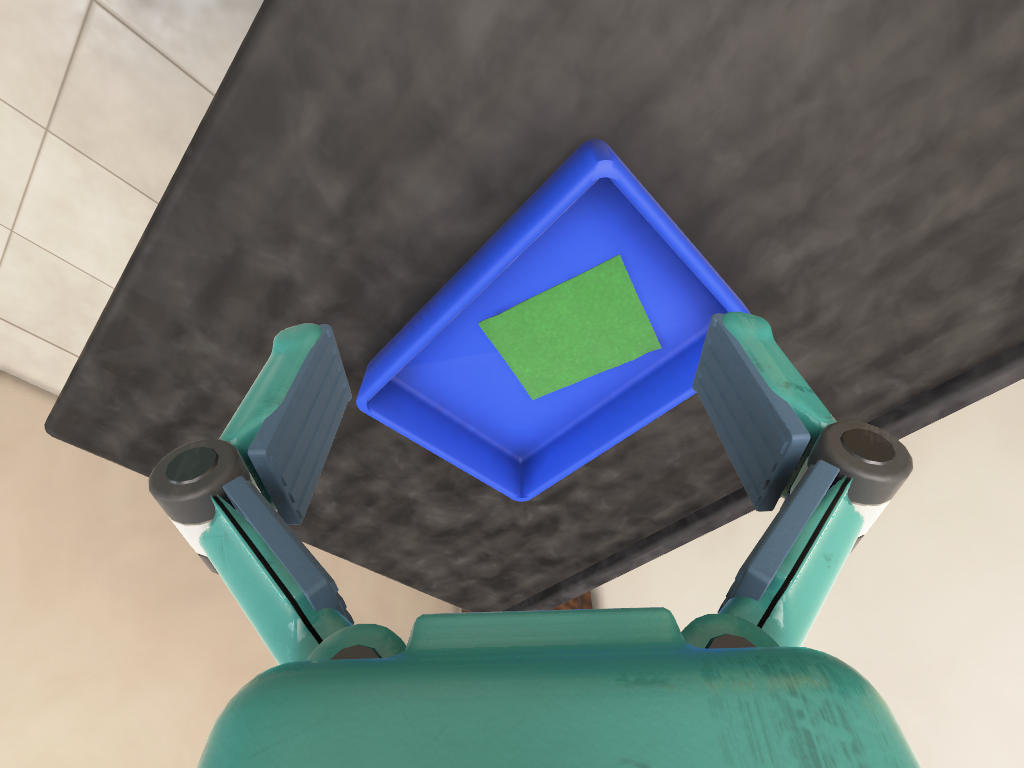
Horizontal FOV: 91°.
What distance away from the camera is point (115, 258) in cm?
123.2

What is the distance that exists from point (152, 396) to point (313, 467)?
522 mm

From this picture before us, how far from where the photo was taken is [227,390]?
51.9 centimetres

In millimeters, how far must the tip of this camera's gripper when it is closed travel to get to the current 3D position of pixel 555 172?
285

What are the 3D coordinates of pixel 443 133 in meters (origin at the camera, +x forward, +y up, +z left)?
(0.366, 0.182, 0.050)

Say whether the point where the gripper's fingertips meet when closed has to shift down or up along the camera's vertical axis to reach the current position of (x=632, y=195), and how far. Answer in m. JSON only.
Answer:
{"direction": "up", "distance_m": 0.118}

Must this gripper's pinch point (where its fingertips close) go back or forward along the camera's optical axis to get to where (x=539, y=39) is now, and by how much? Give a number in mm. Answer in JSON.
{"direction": "forward", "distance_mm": 194}

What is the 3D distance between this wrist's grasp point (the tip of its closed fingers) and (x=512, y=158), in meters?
0.291

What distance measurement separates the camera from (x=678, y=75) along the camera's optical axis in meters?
0.345

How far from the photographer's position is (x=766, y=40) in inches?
13.11

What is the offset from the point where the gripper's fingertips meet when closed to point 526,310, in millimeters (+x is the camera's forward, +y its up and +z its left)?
(319, 58, -10)

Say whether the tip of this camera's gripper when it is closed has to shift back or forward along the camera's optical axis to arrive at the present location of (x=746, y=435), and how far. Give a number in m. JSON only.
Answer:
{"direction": "back", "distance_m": 0.023}

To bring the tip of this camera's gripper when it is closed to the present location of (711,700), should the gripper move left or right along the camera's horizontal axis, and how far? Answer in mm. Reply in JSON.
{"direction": "right", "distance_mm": 17}

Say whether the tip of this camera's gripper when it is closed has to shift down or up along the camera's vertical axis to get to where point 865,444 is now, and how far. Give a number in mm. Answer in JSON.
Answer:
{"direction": "down", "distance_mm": 19}

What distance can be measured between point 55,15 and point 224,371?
0.963m

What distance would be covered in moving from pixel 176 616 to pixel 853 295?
1728mm

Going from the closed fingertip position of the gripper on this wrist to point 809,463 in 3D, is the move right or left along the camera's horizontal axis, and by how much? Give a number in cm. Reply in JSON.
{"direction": "right", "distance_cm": 5.5}

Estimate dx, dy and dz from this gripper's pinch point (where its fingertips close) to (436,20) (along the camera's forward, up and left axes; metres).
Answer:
(0.187, 0.226, 0.051)

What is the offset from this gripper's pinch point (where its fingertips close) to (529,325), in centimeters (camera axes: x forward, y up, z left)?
(32.9, 4.6, -1.4)

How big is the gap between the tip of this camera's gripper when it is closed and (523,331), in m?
0.335
